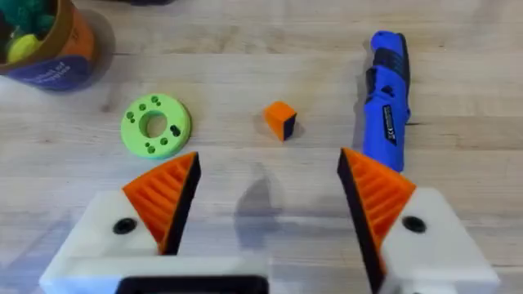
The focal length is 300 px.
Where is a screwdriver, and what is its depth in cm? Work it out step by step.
Location: (388, 97)
Endpoints: (366, 100), (408, 102)
Span in the image = √((408 - 366)² + (102 - 100)²) = 42 px
Actual span ≈ 5.0 cm
Depth = focal length × actual span / span in the image = 300 × 5.0 / 42 = 35.7 cm
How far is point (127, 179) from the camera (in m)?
0.396
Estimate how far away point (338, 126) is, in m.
0.400
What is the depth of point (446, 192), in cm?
37.6
